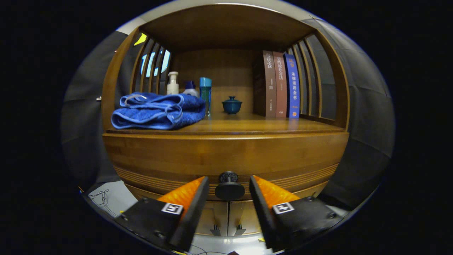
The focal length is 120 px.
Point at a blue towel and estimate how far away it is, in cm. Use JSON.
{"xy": [158, 110], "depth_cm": 15.8}
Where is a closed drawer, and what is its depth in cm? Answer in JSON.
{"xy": [226, 156], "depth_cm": 14.4}
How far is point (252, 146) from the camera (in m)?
0.14
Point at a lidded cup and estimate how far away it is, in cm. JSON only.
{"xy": [231, 105], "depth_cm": 37.0}
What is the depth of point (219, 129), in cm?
16.4
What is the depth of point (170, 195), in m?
0.09
